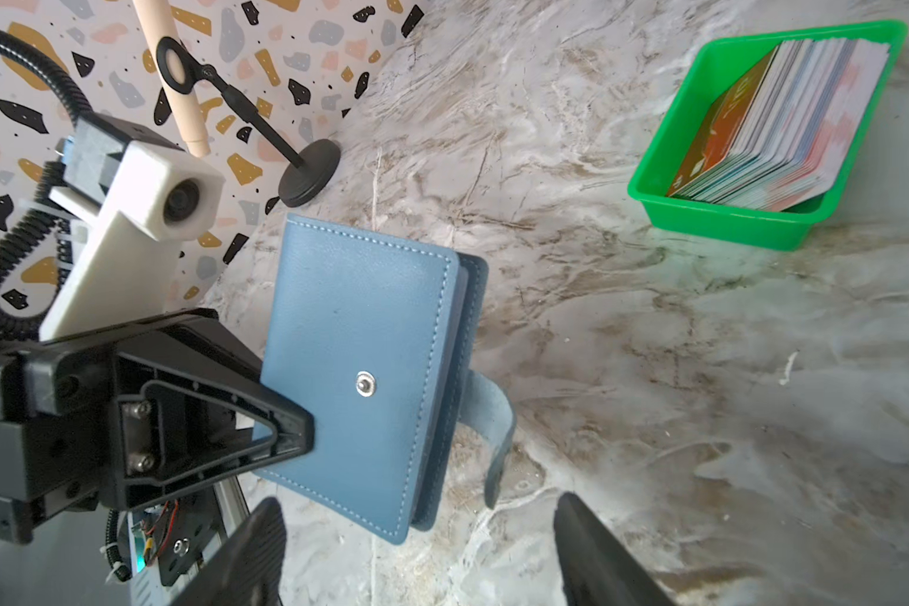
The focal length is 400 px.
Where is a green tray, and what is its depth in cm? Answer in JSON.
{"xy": [724, 59], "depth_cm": 27.1}
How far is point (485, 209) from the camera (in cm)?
37.0
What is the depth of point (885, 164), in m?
0.219
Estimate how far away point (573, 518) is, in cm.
8.5
